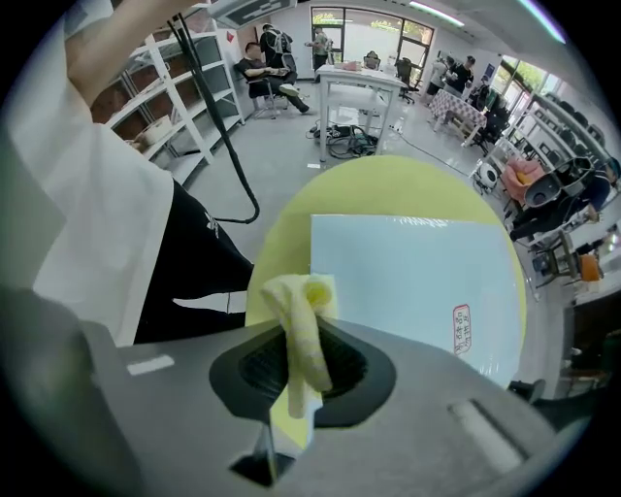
Calculate the distance from the table at x=388, y=184 to the spot at pixel x=343, y=274. Measure in centimeters. No need to be exact. Just the number.
Answer:
21
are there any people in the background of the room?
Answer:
yes, there are several people in the background.
Identify the one closer to the camera: the cloth at x=303, y=326 or the table at x=388, y=184.
Answer:
cloth
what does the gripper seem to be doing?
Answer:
handling a cloth, maybe to wipe something
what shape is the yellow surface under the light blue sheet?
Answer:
it's round.
Need depth of the spot at pixel x=220, y=205 from the camera. Measure in centimeters. No need to be exact. Just the number.
Answer:
116
